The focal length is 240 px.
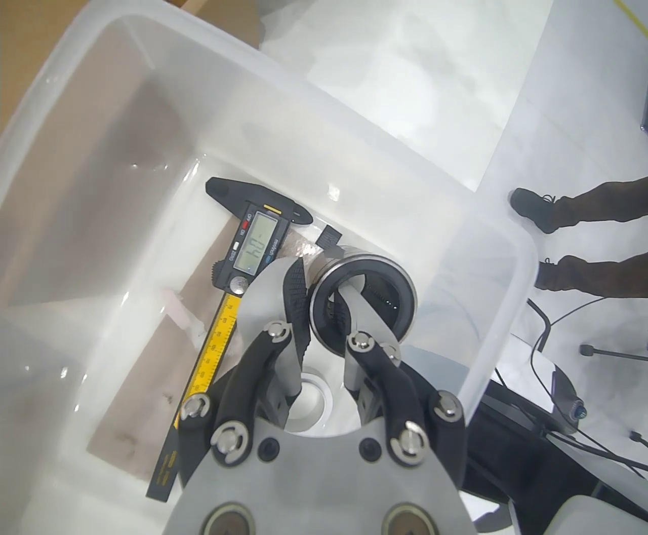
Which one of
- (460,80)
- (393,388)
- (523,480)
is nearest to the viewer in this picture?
(393,388)

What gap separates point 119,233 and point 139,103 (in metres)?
0.069

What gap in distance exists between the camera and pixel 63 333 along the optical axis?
12.7 cm

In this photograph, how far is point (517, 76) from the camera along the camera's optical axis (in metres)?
0.208

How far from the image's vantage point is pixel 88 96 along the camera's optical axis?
0.254 ft

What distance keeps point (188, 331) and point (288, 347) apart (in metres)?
0.114

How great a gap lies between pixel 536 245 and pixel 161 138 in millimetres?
1382

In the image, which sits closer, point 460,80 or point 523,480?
point 460,80

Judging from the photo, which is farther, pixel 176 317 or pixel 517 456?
pixel 517 456

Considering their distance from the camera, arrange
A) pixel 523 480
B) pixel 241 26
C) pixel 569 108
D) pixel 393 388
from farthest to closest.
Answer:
pixel 569 108
pixel 523 480
pixel 241 26
pixel 393 388

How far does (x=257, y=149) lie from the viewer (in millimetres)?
146

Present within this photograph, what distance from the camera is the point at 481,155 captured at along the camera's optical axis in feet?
0.667

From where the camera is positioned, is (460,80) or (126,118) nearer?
(126,118)

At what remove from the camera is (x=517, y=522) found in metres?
0.476

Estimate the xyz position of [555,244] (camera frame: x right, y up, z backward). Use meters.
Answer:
(1.074, 0.151, -1.042)

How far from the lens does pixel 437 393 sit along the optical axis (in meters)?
0.076

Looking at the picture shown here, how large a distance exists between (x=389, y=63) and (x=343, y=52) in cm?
3.8

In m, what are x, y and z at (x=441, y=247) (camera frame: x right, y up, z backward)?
(0.071, 0.017, -0.140)

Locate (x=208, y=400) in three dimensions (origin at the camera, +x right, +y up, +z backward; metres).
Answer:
(-0.034, -0.038, -0.073)

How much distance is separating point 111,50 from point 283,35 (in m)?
0.150

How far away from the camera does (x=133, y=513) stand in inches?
6.50

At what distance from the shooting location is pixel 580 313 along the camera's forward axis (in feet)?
3.501

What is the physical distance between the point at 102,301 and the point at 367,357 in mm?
164
